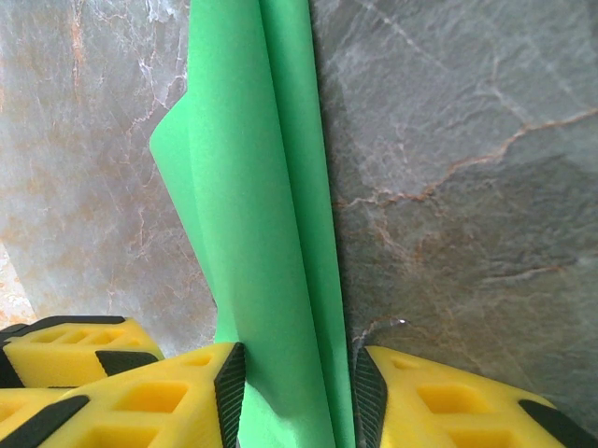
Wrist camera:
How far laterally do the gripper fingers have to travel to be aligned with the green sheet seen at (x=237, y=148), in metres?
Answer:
0.014 metres left
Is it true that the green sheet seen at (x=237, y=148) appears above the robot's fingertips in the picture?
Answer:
yes
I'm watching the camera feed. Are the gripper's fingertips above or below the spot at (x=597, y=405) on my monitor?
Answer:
above
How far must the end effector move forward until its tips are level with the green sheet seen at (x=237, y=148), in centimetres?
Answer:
0.7 centimetres
